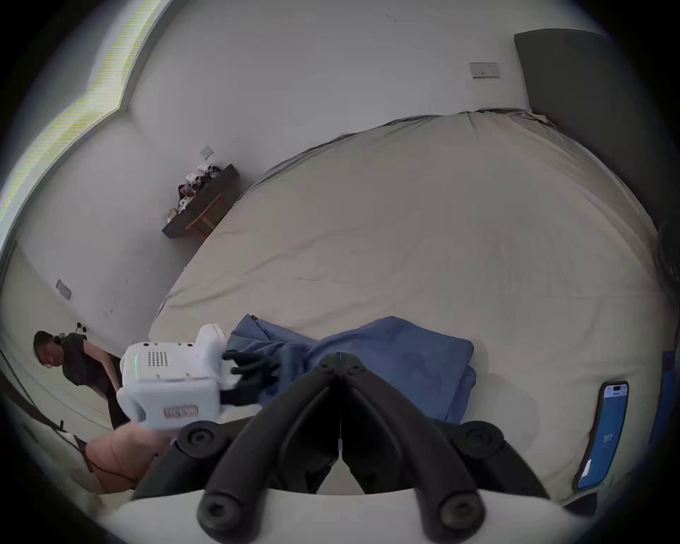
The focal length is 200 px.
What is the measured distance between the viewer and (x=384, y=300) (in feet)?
1.011

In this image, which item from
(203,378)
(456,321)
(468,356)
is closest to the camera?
(203,378)

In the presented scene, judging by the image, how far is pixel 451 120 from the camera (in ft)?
2.324

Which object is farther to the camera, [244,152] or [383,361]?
[244,152]

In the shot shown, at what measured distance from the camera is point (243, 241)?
0.711 metres

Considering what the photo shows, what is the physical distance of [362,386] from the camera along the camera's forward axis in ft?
0.247

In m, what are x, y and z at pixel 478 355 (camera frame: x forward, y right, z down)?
(0.195, 0.170, 0.102)

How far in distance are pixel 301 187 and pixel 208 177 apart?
1281 mm

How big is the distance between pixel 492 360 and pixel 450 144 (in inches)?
27.29

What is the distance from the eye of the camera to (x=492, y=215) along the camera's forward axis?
30.6cm

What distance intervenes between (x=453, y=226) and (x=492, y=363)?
9.85 inches

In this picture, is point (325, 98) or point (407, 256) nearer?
point (407, 256)

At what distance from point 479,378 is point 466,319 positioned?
3.19 inches

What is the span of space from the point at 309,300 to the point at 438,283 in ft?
0.757

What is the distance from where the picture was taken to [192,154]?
141.0cm

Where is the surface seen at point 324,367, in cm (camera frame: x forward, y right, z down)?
(9.2, -0.8, 4.6)

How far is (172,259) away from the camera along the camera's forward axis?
1730mm

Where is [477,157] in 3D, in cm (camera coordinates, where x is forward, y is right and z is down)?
(43.8, 40.4, -33.8)

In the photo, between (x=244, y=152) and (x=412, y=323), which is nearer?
(x=412, y=323)

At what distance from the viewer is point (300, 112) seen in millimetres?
1028

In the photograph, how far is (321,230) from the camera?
51.2cm

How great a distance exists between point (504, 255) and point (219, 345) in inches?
16.19

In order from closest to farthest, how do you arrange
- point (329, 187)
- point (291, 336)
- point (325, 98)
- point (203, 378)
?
point (203, 378), point (291, 336), point (329, 187), point (325, 98)
